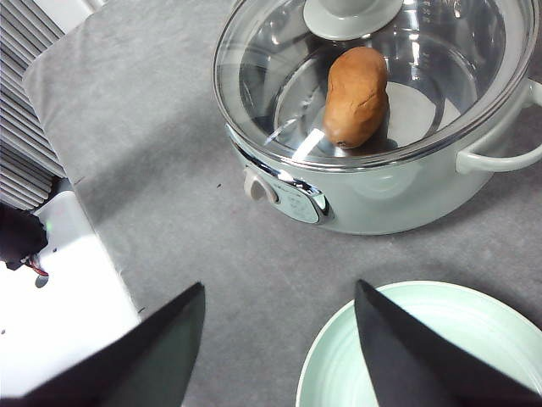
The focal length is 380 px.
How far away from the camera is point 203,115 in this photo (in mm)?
504

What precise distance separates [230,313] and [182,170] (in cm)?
19.2

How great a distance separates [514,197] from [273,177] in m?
0.221

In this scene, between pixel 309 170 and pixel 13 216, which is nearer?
pixel 309 170

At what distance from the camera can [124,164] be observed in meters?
0.507

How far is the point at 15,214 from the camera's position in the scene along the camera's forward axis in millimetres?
471

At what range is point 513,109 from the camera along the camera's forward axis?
0.825 ft

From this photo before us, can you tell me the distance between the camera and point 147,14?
643 millimetres

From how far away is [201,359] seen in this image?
1.198ft

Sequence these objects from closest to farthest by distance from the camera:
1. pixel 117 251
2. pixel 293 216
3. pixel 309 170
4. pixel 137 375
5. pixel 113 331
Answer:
pixel 137 375, pixel 309 170, pixel 293 216, pixel 113 331, pixel 117 251

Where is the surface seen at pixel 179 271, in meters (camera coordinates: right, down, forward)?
(-0.107, 0.075, 0.413)

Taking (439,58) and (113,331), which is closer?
(439,58)

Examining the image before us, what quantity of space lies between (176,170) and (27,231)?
0.648 ft

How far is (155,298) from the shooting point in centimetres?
40.7

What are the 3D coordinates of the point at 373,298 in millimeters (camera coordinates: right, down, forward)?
(28, 28, 112)

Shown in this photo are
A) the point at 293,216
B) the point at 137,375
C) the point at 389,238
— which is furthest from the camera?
the point at 389,238

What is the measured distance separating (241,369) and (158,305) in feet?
0.376

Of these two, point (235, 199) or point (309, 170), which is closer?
point (309, 170)

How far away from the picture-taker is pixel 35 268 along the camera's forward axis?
47.3 centimetres

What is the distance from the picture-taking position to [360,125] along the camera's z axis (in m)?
0.322

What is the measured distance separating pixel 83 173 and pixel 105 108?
0.110 metres

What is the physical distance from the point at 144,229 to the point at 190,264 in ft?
0.268

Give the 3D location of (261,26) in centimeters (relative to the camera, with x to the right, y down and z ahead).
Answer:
(-1.6, -16.7, 36.6)
